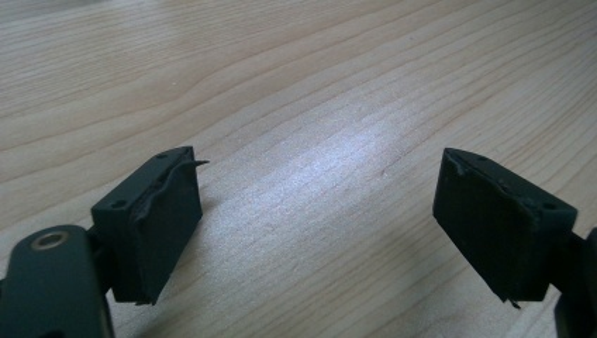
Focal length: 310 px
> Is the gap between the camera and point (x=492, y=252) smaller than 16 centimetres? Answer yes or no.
Yes.
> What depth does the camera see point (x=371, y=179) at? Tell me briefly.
Around 12.0 centimetres.
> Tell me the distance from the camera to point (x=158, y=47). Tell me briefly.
About 13.5 centimetres.
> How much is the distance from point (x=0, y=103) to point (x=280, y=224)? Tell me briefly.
Straight line: 11.3 centimetres.
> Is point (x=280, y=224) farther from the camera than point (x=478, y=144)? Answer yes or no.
No.
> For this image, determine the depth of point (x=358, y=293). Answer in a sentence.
It's about 10.1 centimetres away.
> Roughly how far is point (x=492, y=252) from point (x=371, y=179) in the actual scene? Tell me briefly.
Straight line: 5.2 centimetres.
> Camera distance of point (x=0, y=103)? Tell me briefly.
Maybe 11.3 centimetres.
